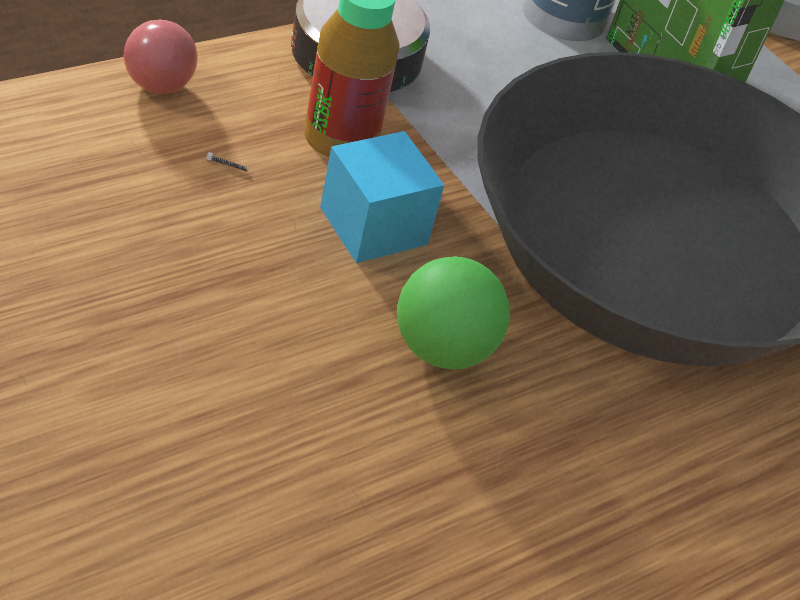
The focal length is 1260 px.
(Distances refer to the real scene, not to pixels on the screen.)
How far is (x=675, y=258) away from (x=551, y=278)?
4.50 inches

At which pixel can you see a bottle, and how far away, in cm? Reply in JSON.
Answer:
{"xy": [352, 74], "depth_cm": 69.7}

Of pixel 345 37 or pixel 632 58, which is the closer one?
pixel 345 37

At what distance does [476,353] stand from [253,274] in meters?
0.131

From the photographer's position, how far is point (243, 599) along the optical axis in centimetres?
54.1

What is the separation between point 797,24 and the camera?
905 mm

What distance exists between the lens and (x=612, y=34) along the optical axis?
34.23 inches

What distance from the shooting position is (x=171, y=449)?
0.586 metres

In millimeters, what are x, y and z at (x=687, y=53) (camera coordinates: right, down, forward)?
(185, -159, 813)

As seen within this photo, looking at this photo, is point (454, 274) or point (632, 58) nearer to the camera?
point (454, 274)

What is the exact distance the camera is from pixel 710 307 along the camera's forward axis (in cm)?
70.9

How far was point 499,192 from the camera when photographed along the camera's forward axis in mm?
722

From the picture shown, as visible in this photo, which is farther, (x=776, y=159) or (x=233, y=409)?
(x=776, y=159)

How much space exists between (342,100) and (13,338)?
226 millimetres

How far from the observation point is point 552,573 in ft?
1.896

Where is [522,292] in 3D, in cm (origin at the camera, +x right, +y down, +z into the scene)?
(6.8, -0.4, 69.6)

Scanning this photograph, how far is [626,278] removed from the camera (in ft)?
2.338

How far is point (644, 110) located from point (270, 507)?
379mm

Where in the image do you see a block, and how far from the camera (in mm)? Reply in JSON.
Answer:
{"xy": [380, 196], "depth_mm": 660}
